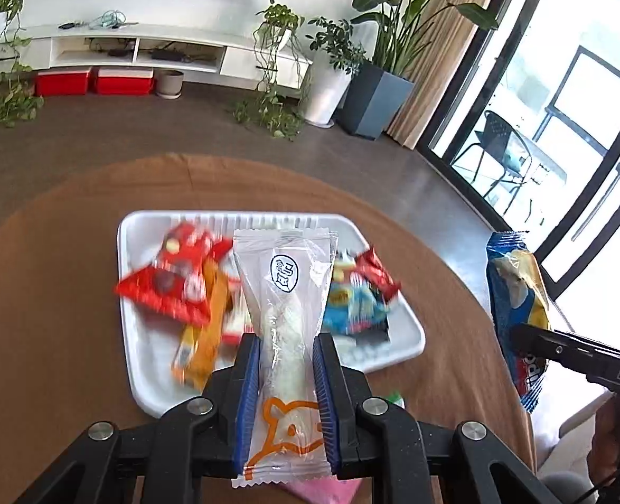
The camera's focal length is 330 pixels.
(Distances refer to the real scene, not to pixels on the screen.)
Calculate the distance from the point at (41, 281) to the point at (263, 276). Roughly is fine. roughly 26 cm
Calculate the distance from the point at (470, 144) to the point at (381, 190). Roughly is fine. roughly 159 cm
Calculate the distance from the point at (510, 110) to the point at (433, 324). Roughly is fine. roughly 310 cm
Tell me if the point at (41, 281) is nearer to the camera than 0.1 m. no
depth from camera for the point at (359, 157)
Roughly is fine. Maybe 222 cm.
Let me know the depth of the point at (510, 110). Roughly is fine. 249 cm or so.
